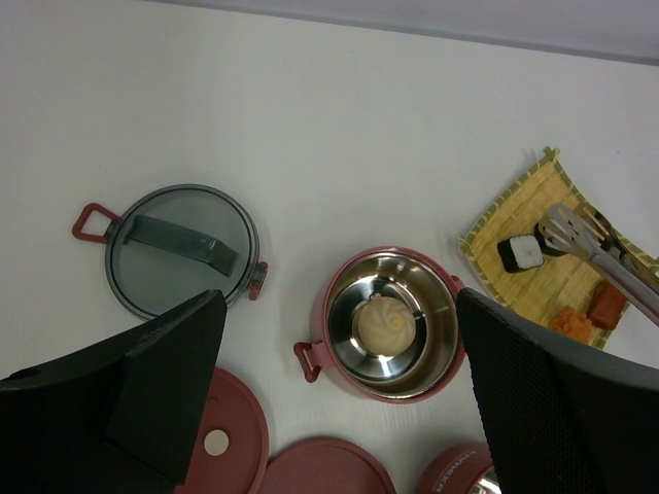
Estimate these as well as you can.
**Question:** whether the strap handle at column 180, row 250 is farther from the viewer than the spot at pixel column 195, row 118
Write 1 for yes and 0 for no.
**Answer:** 0

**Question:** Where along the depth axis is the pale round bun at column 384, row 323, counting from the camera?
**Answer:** roughly 39.0 centimetres

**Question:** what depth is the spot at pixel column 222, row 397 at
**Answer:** roughly 36.7 centimetres

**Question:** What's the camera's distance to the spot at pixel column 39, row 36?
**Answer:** roughly 44.0 centimetres

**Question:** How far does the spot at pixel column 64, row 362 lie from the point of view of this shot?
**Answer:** roughly 8.2 centimetres

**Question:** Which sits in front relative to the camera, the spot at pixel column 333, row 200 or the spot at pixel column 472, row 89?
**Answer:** the spot at pixel column 333, row 200

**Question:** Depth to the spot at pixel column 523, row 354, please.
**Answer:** roughly 9.5 centimetres

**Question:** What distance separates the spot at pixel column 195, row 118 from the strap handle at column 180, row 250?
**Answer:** roughly 18.4 centimetres

